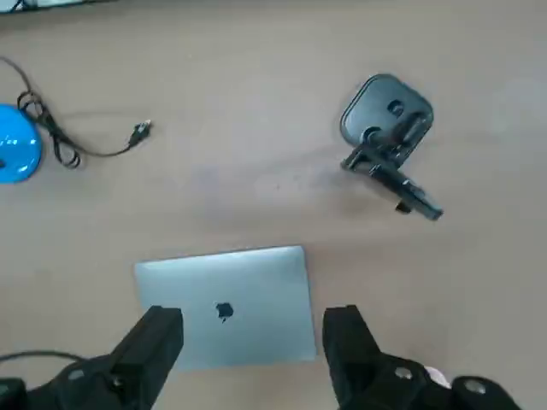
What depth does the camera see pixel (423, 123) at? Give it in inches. Roughly 20.4in
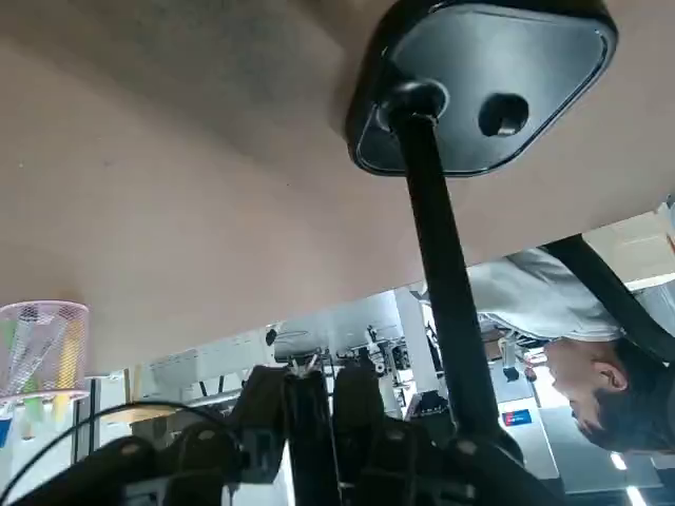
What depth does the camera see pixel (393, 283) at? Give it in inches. Roughly 23.9in
